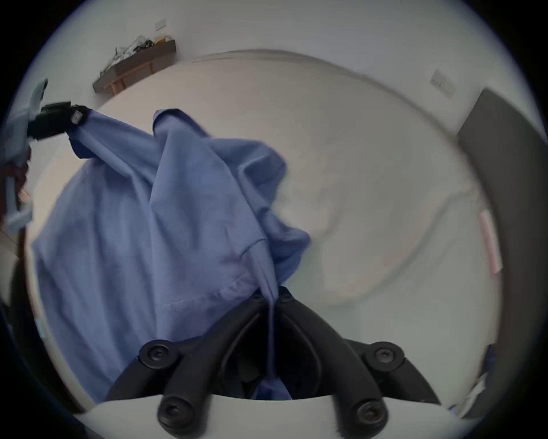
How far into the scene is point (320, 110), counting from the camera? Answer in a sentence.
From the lens, point (320, 110) is about 219 millimetres away.

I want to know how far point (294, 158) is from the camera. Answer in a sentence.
The image puts point (294, 158) at a depth of 165 millimetres.

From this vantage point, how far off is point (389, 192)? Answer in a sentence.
Judging by eye, point (389, 192) is 150 millimetres from the camera.

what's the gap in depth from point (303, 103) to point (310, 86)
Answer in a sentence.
How much farther point (310, 86) is than point (303, 103) from the camera: 51 millimetres.

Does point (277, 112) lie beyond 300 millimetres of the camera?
No.

